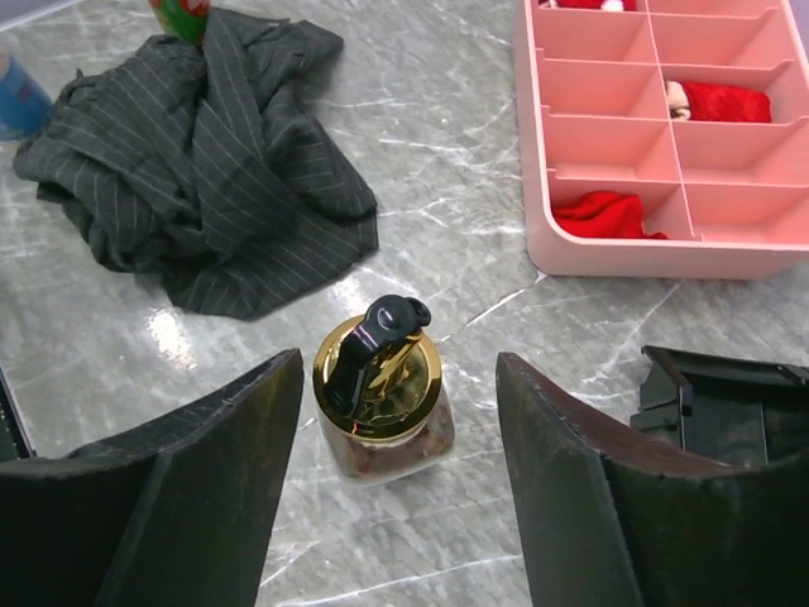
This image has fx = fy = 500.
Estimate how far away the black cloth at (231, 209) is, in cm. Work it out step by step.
True size ≈ 21.1 cm
Opposite edges: (146, 42), (280, 304)
Size in the image = sqrt((280 - 146)^2 + (304 - 42)^2) = 294 px
Distance = focal length * true size / size in the image = 500 * 21.1 / 294 = 35.9 cm
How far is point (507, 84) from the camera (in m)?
0.50
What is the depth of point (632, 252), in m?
0.36
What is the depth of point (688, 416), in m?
0.32
